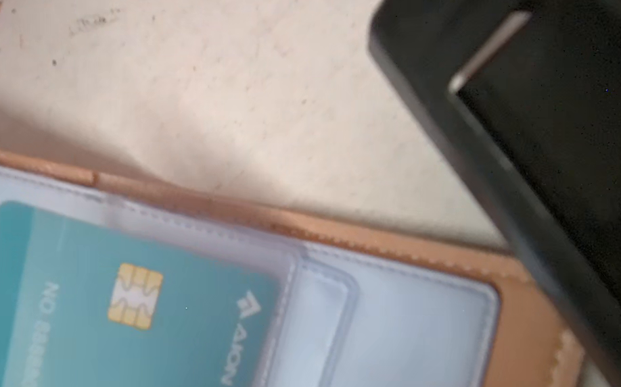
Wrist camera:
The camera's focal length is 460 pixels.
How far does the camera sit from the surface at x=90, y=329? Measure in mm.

79 mm

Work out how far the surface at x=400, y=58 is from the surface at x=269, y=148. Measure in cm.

4.0 cm

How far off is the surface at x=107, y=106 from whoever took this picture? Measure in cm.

10.9 cm

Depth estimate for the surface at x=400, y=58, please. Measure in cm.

6.9 cm

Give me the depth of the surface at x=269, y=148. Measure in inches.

4.0 in

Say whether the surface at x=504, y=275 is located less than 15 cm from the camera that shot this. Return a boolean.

true

